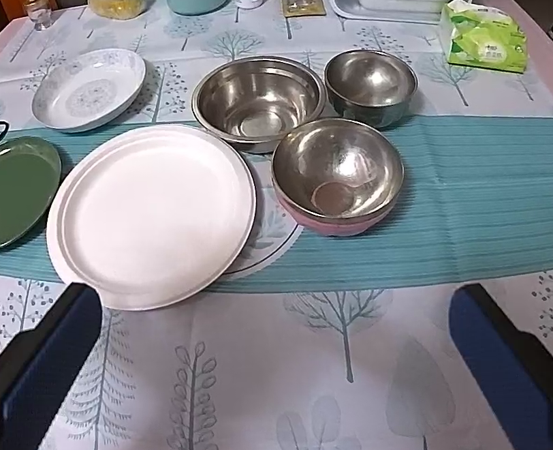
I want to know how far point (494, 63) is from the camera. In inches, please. 20.6 inches
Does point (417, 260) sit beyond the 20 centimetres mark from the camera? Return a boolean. True
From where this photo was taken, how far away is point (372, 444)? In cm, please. 29.5 centimetres
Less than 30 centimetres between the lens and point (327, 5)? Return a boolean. False
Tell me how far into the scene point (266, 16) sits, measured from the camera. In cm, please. 63.5 centimetres
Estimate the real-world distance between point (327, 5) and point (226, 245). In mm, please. 493 millimetres
